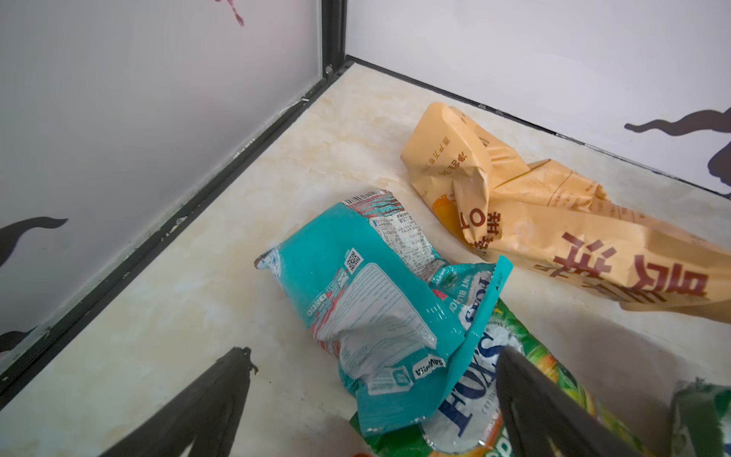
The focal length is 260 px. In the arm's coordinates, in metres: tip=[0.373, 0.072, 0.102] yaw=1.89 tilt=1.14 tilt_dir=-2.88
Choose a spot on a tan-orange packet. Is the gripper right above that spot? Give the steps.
Tan-orange packet: pixel (554, 221)
Where the gripper would land: (353, 387)
Gap right in the image ≈ 0.124 m
Gap up in the image ≈ 0.081 m
Image right, in the arm's axes = (cos(yaw), sin(yaw)) = (cos(1.89), sin(1.89)) = (-0.314, 0.949)
Image up, in the arm's axes = (-sin(yaw), cos(yaw)) = (-0.949, -0.314)
Move = gap right × image right + gap up × image up = 0.124 × (-0.314, 0.949) + 0.081 × (-0.949, -0.314) = (-0.116, 0.092) m
Target = tip + move = (0.373, 0.072) + (-0.116, 0.092) = (0.257, 0.164) m
Distance to move = √((-0.116)² + 0.092²) = 0.148 m
Lined up (within 0.02 m)? 0.148 ≥ 0.02, so no
